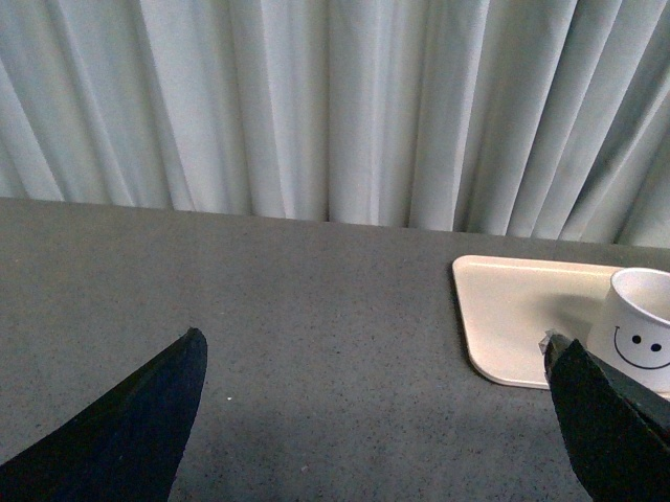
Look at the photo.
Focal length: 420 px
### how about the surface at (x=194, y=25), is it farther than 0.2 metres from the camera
Yes

